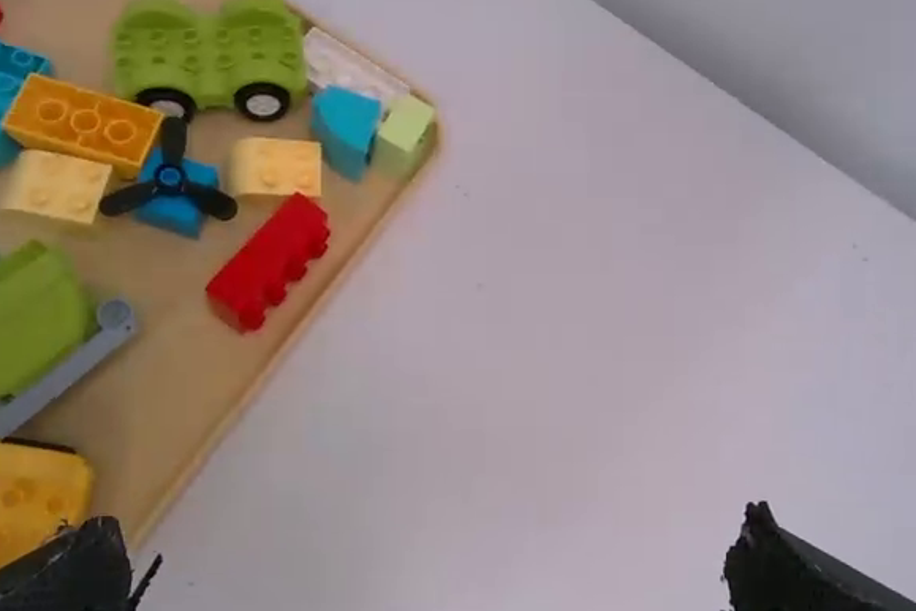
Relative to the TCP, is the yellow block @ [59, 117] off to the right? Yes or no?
no
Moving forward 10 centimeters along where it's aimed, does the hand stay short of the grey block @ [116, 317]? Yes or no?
yes
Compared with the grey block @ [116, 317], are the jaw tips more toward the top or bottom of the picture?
bottom
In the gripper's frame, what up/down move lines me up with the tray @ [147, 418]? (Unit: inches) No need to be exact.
3 inches down
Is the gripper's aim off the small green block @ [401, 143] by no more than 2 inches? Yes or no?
yes
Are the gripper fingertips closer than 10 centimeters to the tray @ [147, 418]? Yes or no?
no
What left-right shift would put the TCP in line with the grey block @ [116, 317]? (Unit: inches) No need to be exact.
5 inches left
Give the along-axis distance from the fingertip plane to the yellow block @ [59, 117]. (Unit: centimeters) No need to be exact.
24 centimeters
